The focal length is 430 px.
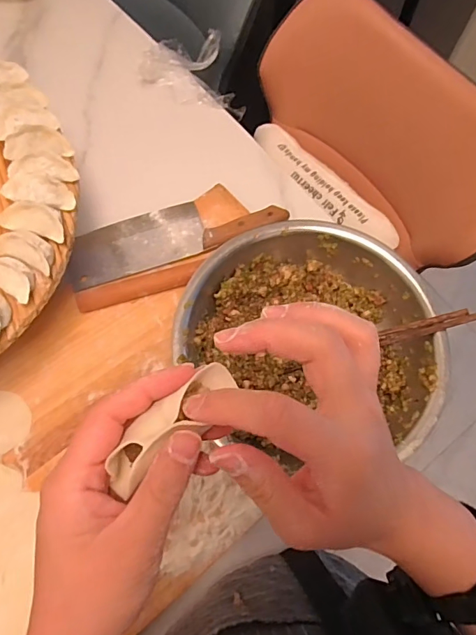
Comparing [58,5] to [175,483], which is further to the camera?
[58,5]

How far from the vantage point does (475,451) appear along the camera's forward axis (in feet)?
4.107

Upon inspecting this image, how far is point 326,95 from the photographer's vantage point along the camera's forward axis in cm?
70.8

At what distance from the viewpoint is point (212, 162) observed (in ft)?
2.217

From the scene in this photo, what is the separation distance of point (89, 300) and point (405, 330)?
379 millimetres

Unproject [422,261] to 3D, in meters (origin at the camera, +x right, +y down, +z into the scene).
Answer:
(0.288, -0.088, 0.678)

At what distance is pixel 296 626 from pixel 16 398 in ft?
1.266

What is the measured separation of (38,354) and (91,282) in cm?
11.1

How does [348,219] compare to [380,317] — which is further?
[348,219]

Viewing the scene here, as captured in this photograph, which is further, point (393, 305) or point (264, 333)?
point (393, 305)

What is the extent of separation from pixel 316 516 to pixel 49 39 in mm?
869

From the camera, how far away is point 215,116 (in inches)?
27.45

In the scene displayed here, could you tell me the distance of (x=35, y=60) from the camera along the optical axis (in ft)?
2.373

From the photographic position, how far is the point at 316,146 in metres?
0.774

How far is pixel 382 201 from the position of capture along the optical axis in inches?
29.58

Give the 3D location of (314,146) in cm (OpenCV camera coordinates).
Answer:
(13.6, -30.4, 77.5)

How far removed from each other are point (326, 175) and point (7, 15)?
0.626m

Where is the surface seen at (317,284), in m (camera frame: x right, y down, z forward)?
(0.101, -0.042, 0.550)

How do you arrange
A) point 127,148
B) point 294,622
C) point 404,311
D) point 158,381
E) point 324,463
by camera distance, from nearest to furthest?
point 324,463 < point 158,381 < point 294,622 < point 404,311 < point 127,148

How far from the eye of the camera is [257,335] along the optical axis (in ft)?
0.627

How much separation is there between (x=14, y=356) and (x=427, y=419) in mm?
483

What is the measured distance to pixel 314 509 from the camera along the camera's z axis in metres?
0.198

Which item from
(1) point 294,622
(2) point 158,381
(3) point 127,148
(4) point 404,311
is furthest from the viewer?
(3) point 127,148
